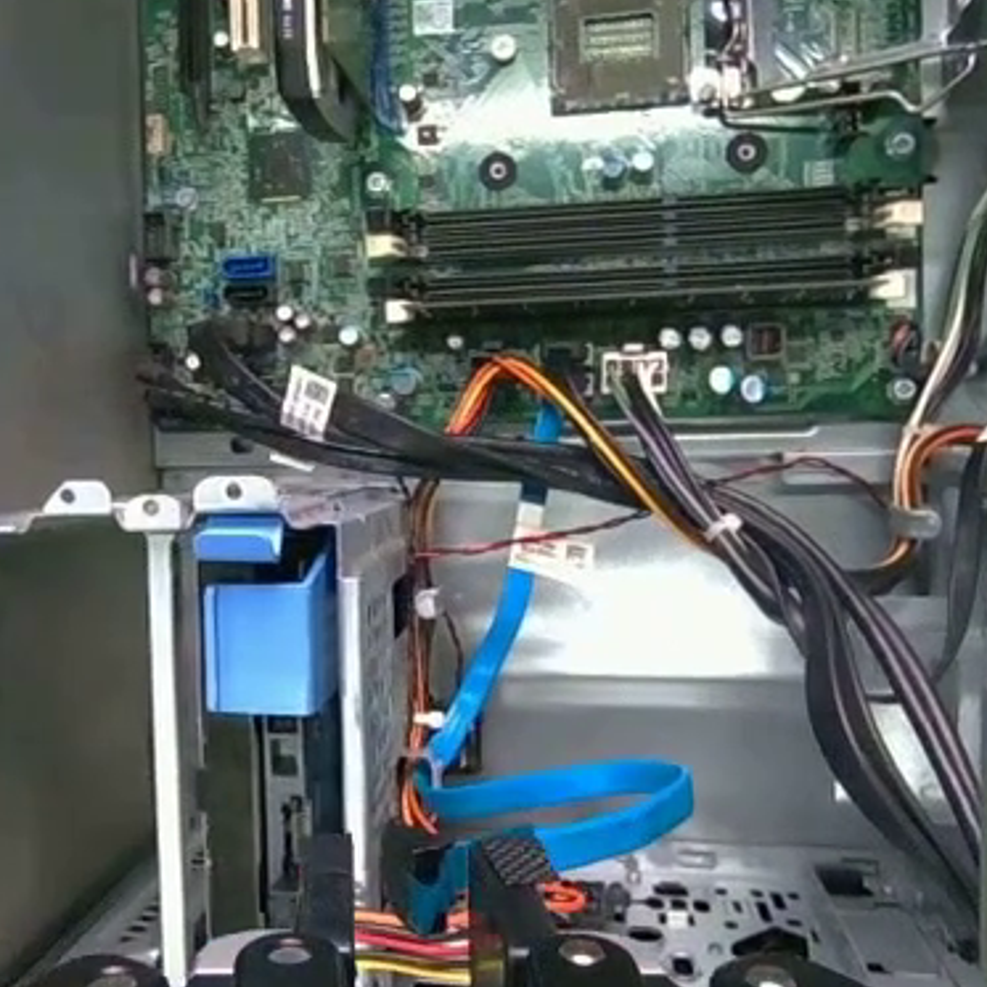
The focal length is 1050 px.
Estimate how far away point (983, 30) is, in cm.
27.9
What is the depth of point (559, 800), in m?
0.242
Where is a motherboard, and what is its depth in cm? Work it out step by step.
Pixel: (451, 136)
Edge pixels: (146, 128), (927, 128)
Span in the image = 927 − 146 = 781 px
True span ≈ 24.4 cm
Depth = focal length × true span / span in the image = 1050 × 24.4 / 781 = 32.8 cm
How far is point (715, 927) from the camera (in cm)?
30.8
